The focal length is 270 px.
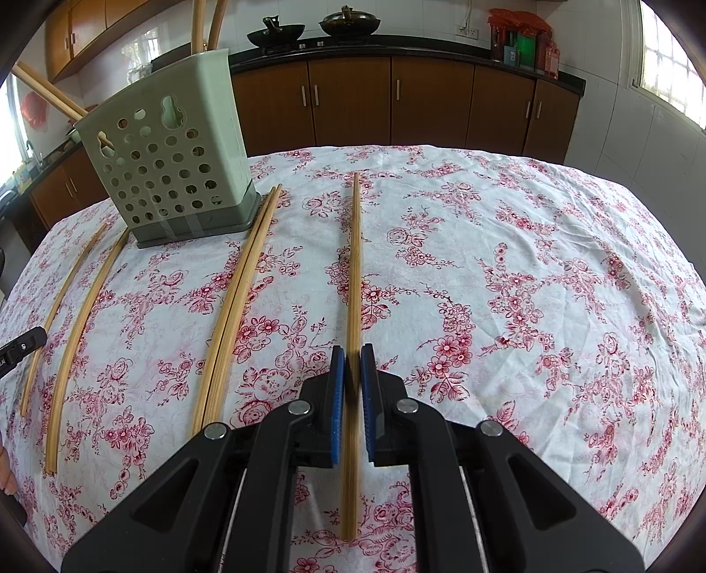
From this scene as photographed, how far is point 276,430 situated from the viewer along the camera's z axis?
0.064m

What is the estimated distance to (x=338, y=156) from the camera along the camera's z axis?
28.3 centimetres

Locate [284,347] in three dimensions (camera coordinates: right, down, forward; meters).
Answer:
(-0.035, 0.032, 0.135)

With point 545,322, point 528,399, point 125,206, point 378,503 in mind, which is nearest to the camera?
point 378,503

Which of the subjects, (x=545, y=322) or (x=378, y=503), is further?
(x=545, y=322)

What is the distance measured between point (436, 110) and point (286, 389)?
140.3 centimetres

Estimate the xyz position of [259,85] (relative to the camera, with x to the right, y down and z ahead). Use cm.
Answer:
(-43.5, -93.5, 96.0)

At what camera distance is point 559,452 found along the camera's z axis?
0.085 metres

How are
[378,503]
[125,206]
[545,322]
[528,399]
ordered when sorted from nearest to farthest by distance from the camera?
[378,503]
[528,399]
[545,322]
[125,206]

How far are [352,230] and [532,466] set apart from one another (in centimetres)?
17.3

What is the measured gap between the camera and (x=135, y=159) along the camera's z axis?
0.449 feet

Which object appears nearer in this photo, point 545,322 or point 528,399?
point 528,399

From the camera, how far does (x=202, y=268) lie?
0.177 metres

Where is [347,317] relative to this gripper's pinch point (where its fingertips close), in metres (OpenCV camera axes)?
(-0.004, -0.020, 0.018)

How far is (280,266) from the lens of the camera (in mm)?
174

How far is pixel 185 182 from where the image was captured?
6.44 inches

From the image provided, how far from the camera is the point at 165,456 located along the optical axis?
0.092 metres

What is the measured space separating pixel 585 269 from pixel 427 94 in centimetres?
126.0

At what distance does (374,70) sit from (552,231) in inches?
46.96

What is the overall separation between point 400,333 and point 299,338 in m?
0.053

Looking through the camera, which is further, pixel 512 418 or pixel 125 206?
pixel 125 206

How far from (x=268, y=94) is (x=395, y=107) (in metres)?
0.607

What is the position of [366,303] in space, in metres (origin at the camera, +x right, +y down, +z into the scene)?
(0.008, 0.010, 0.152)

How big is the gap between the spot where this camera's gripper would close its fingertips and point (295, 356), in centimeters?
3.0

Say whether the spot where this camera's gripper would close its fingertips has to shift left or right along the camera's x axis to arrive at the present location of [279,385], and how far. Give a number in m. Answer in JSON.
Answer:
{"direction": "left", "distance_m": 0.036}

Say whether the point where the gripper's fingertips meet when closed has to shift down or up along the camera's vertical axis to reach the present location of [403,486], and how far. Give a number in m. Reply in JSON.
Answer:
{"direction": "down", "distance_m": 0.047}

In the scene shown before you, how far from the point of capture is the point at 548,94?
0.902m
